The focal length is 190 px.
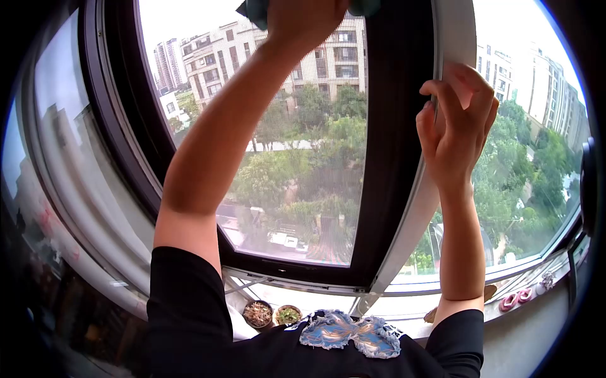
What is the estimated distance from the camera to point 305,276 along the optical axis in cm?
61.6

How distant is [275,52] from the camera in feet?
0.587

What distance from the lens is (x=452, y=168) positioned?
0.532 ft

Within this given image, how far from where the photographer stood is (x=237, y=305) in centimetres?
80.8

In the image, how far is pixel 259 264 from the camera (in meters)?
0.701

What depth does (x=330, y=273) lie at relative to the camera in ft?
1.907

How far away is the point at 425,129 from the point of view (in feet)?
0.565

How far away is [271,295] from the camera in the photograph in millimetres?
1102
